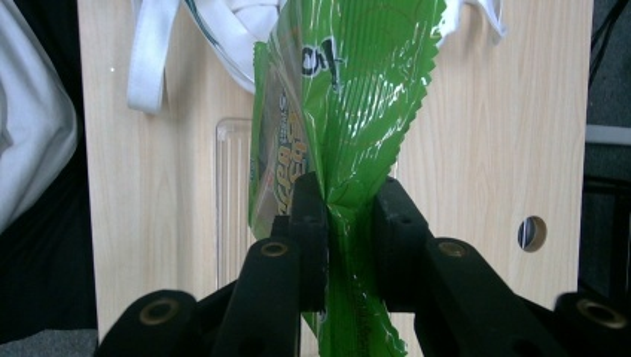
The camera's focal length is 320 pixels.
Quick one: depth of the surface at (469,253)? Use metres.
Approx. 0.069 m.
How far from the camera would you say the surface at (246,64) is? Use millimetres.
Approx. 236 mm.
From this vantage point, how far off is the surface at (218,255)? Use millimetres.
Approx. 327 mm.
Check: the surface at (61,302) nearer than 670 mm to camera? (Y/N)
Y.
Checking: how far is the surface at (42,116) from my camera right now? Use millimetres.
Approx. 310 mm.
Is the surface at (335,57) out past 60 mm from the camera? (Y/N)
Y.
